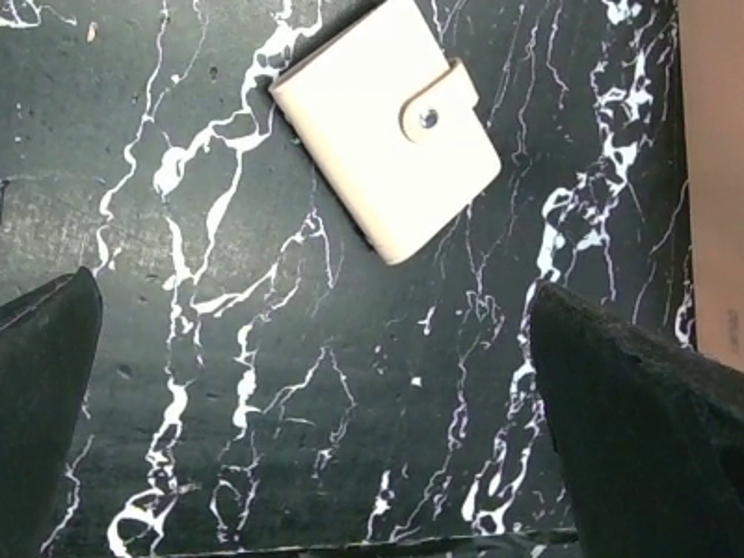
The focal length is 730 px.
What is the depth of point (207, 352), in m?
0.332
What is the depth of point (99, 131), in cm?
28.9
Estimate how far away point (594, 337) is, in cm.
11.2
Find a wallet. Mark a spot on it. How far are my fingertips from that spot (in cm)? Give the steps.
Where the fingertips would meet: pixel (310, 285), depth ~ 14.9 cm
Wallet: pixel (380, 108), depth ~ 32.1 cm
Ahead = object depth - fingertip depth = 32.1 - 14.9 = 17.2 cm
Right of the fingertips ~ 2.8 cm
Down from the fingertips ~ -5.6 cm
Distance = sqrt(ahead**2 + right**2 + down**2) = sqrt(17.2**2 + 2.8**2 + (-5.6)**2) = 18.3 cm
